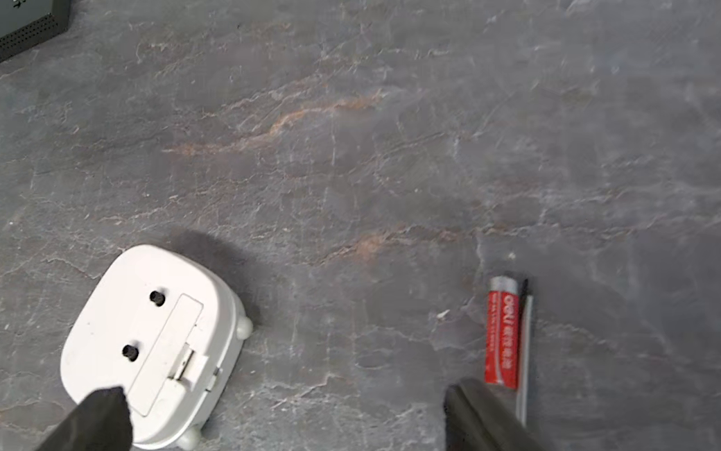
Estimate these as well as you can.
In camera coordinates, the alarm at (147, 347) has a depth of 0.252 meters.
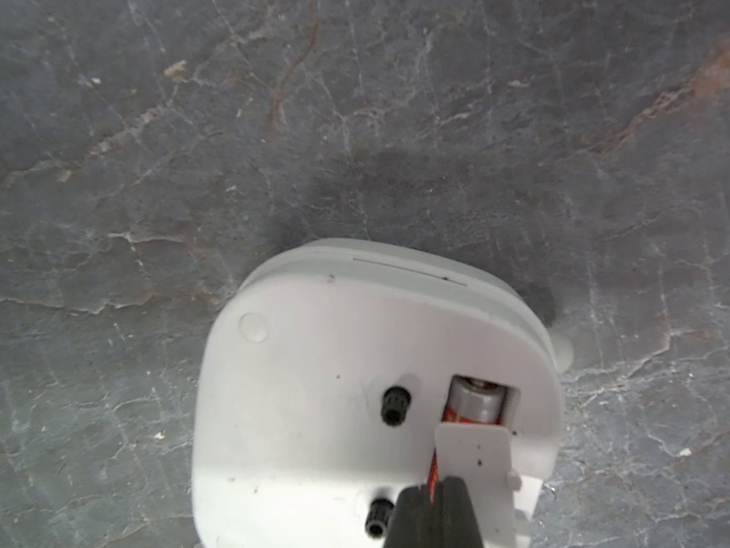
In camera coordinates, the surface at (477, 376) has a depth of 0.096 meters.
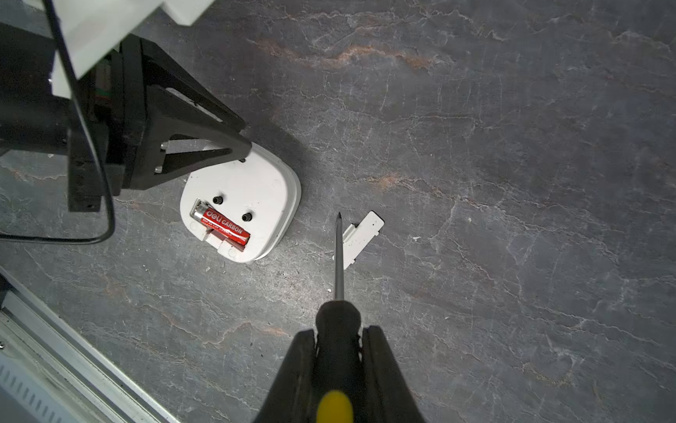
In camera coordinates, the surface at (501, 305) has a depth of 0.233 meters.
